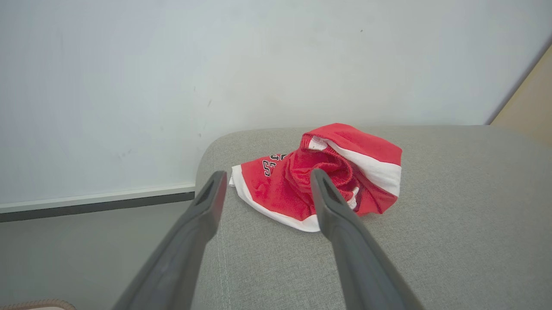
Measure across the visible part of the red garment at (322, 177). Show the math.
True size ~ 21.2 cm
Edge pixels: (244, 200), (400, 156)
Size in the image = sqrt((400 - 244)**2 + (200 - 156)**2) = 162 px
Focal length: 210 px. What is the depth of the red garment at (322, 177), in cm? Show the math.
Depth = focal length * true size / size in the image = 210 * 21.2 / 162 = 27.5 cm
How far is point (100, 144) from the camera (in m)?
0.517
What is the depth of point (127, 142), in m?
0.537
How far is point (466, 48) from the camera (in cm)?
63.0
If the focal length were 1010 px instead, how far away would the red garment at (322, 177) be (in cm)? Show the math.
Depth = focal length * true size / size in the image = 1010 * 21.2 / 162 = 132.2 cm
